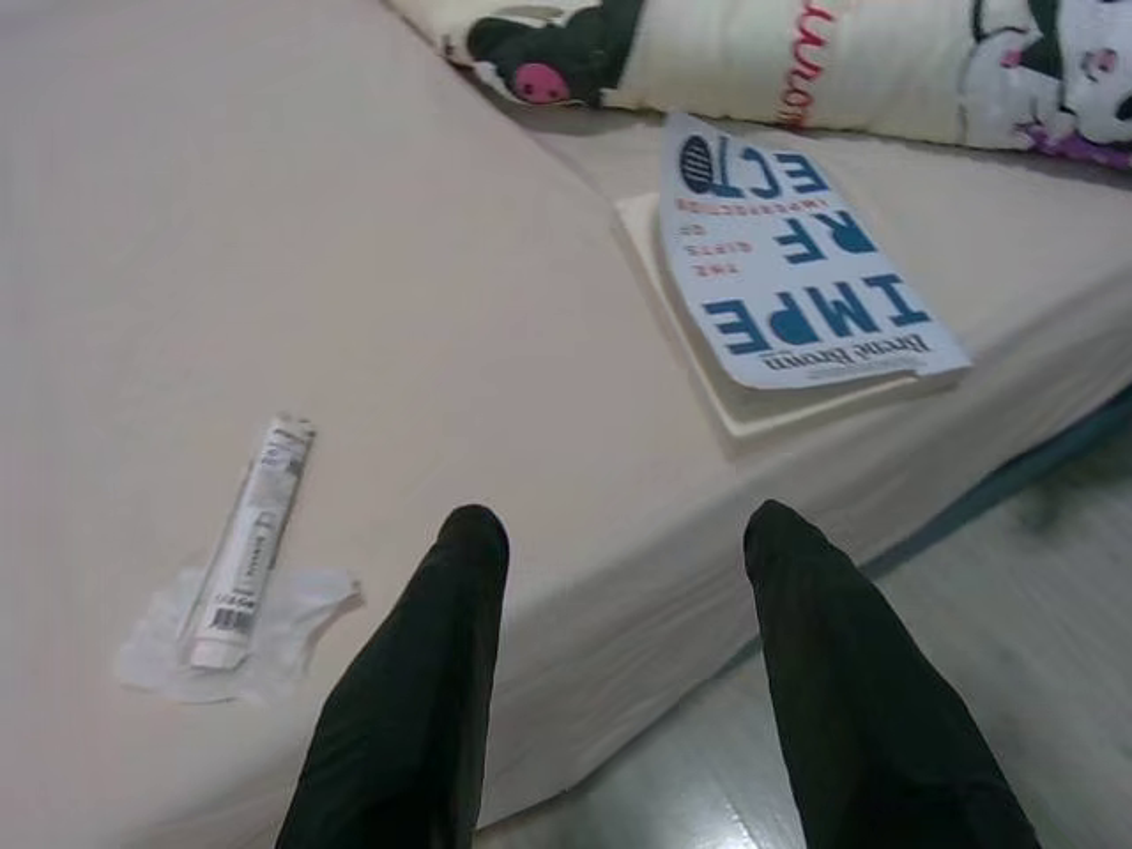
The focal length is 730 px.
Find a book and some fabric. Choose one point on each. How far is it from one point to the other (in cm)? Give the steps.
Book: pixel (800, 328), depth ≈ 40.2 cm
Fabric: pixel (1016, 75), depth ≈ 44.9 cm
Gap across the image ≈ 22.0 cm
Depth gap = 44.9 - 40.2 = 4.7 cm
Distance = sqrt(gap across the image^2 + depth gap^2) = sqrt(22.0^2 + 4.7^2) = 22.5 cm
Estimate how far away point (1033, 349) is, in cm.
44.5
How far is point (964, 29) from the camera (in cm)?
44.6
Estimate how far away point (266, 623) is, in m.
0.37
